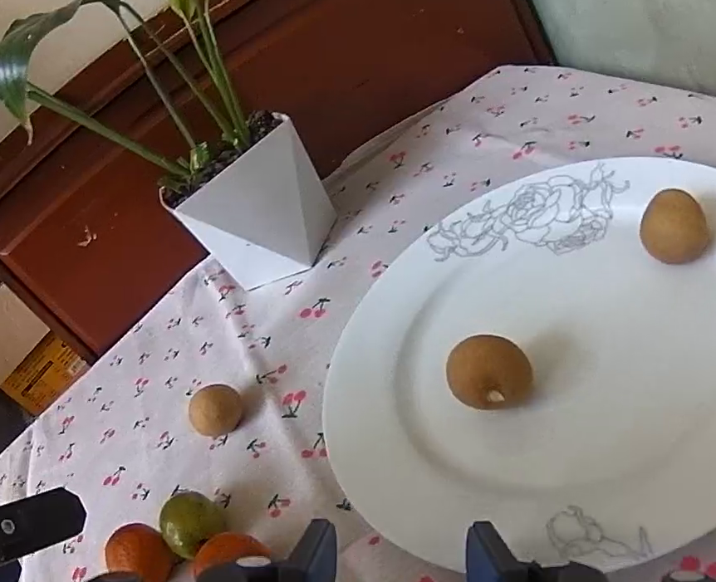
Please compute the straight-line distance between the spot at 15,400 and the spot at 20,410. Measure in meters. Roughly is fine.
approximately 0.03 m
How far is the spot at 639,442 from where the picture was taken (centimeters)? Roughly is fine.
approximately 18 cm
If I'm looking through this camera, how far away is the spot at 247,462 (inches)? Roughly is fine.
approximately 11 in
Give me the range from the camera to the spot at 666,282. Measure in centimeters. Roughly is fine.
approximately 22 cm
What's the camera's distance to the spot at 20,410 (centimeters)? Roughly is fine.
approximately 61 cm
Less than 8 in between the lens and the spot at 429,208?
no
